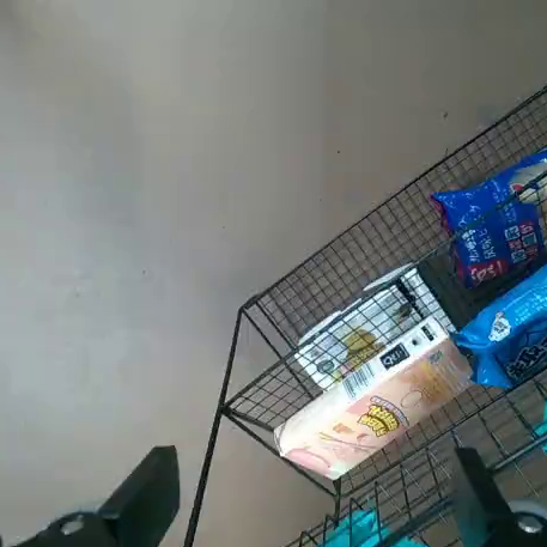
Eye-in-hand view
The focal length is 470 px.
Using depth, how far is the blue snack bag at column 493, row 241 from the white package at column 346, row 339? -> approx. 17.9 cm
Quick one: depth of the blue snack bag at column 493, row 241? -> approx. 46.3 cm
